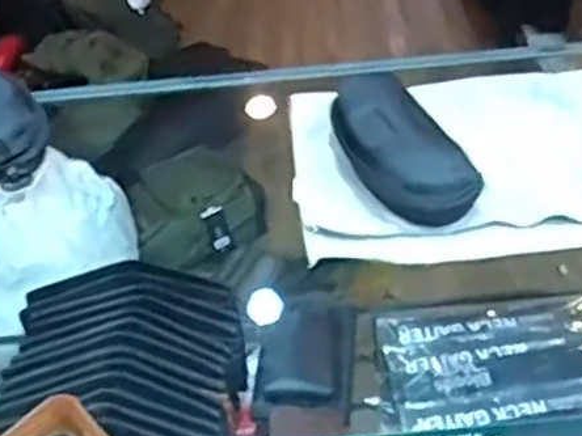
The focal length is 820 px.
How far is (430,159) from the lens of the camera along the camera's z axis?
552 mm

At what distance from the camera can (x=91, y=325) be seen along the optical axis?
0.79 m

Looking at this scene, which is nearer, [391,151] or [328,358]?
[391,151]

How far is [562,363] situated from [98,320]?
0.44m

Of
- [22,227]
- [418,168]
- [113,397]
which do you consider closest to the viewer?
[418,168]

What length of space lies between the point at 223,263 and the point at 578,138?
154.7 cm

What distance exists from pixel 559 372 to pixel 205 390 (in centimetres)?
33.0

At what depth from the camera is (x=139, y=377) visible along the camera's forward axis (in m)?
0.75

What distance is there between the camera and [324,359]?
82.0 cm

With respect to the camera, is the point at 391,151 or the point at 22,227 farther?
the point at 22,227

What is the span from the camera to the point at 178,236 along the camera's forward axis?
2069 millimetres

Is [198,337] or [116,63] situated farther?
[116,63]

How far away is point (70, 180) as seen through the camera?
1.94 meters

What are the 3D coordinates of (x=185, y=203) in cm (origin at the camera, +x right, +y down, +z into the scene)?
(-27.5, -3.9, 215.1)

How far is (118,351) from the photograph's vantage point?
771 millimetres

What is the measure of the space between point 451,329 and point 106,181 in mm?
1348

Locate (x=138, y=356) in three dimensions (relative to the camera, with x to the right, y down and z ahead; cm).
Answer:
(-14.0, 12.7, 76.5)

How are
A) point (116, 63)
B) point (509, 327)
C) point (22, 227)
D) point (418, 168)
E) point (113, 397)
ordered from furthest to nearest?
point (116, 63), point (22, 227), point (509, 327), point (113, 397), point (418, 168)

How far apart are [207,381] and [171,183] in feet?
4.80

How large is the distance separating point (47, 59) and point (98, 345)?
2.06 meters

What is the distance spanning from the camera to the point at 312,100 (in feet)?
2.16

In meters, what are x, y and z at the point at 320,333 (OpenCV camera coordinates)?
(0.030, 0.116, 0.834)

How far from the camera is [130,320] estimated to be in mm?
797
